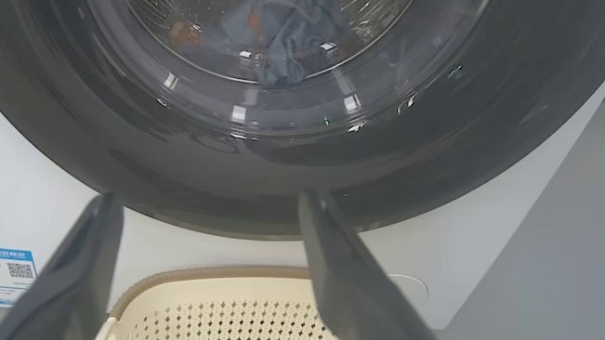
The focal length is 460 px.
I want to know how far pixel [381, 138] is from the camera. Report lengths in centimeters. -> The image puts pixel [381, 138] at a depth of 37.2 centimeters.
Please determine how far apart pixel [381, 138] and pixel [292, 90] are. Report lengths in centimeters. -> Straight-line distance, pixel [381, 138] to pixel [292, 90]: 9.6 centimeters.
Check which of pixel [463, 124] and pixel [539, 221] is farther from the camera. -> In terms of distance to the camera, between pixel [463, 124] and pixel [539, 221] the larger belongs to pixel [539, 221].
